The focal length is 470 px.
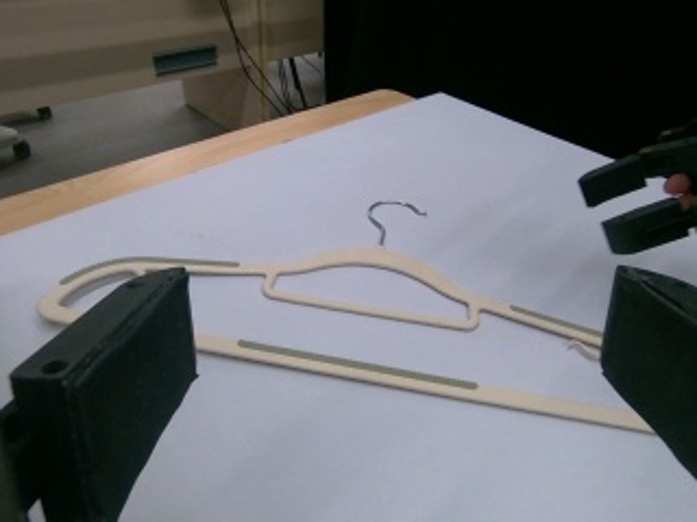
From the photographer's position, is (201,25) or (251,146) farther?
(201,25)

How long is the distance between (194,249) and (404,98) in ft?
1.51

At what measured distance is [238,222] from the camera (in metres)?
0.40

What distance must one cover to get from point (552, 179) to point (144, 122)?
1846mm

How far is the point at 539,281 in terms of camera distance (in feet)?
1.21

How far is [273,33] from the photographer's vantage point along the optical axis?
1.62 m

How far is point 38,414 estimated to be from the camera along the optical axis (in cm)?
6.1

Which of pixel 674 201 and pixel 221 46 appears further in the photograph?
pixel 221 46

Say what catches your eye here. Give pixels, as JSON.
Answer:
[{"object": "hanger", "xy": [356, 368]}]

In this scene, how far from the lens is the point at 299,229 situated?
40.3 cm

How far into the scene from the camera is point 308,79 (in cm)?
206.8

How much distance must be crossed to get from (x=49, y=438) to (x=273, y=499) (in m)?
0.19

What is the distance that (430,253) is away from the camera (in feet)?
1.27

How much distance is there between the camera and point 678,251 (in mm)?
408

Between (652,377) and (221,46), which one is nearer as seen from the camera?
(652,377)

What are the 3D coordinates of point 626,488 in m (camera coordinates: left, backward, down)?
(-0.144, -0.242, 0.118)

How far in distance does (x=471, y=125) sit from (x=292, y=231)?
322mm

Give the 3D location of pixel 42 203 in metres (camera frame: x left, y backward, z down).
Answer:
(0.289, -0.443, -0.055)
